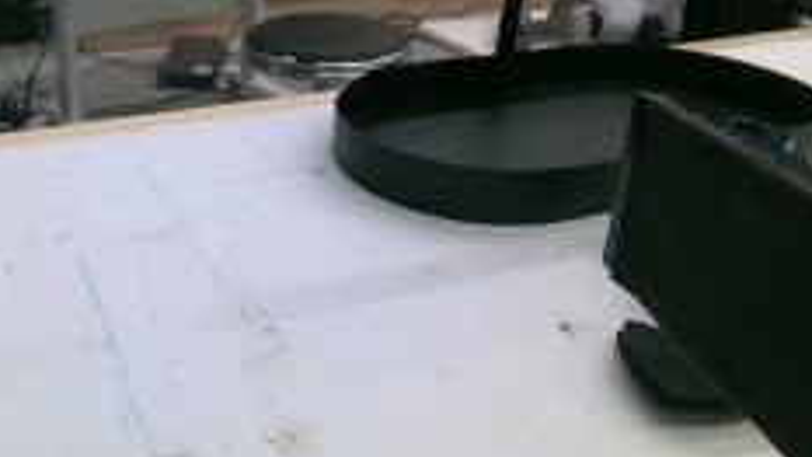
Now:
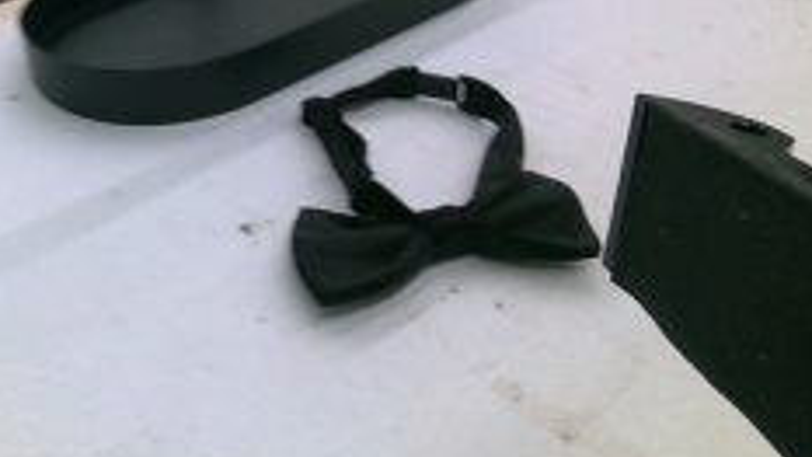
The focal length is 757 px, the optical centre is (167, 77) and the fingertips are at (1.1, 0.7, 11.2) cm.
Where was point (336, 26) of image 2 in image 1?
[646, 169]
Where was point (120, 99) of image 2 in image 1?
[427, 189]
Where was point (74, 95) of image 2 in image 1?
[382, 178]
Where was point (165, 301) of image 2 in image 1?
[489, 370]
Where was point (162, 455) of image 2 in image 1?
out of view
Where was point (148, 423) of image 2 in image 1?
out of view
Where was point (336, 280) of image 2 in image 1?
[684, 390]
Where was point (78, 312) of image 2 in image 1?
[404, 358]
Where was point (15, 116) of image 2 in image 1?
[321, 187]
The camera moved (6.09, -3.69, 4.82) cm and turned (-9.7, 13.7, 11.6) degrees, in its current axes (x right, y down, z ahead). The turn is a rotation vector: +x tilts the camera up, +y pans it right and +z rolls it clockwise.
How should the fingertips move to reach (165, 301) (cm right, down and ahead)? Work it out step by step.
In image 1: (489, 370)
Lens distortion: small
Corrected for the turn = (489, 370) rotated by (9.7, -13.7, -11.6) degrees = (317, 171)
Disparity in x = 317 - 165 = 152 px
Pixels from centre = 317 - 167 = 150 px
Depth = (focal length * move right - pixels from centre * move ahead) / disparity = (757 * 6.09 - 150 * 4.82) / 152 = (4610.13 - 723) / 152 = 3887.13 / 152 = 25.6 cm
Right of the camera = (x - centre x) * depth / focal length = (165 - 167) * 25.6 / 757 = -0.1 cm
Down from the camera = (y - centre y) * depth / focal length = (301 - 77) * 25.6 / 757 = 7.6 cm
From the fingertips = (right, down, depth) - fingertips = (-0.1, 7.6, 25.6) - (1.1, 0.7, 11.2) = (-1.2, 6.9, 14.4) cm
If I closed now, would that point be between the fingertips? no
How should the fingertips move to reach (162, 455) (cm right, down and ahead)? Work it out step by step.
In image 1: out of view, so can't triangulate
Depth ≈ 20.2 cm
Right of the camera = (x - centre x) * depth / focal length = (162 - 167) * 20.2 / 757 = -0.1 cm
Down from the camera = (y - centre y) * depth / focal length = (455 - 77) * 20.2 / 757 = 10.1 cm
From the fingertips = (right, down, depth) - fingertips = (-0.1, 10.1, 20.2) - (1.1, 0.7, 11.2) = (-1.2, 9.4, 9.0) cm
If I closed now, would that point be between the fingertips? no
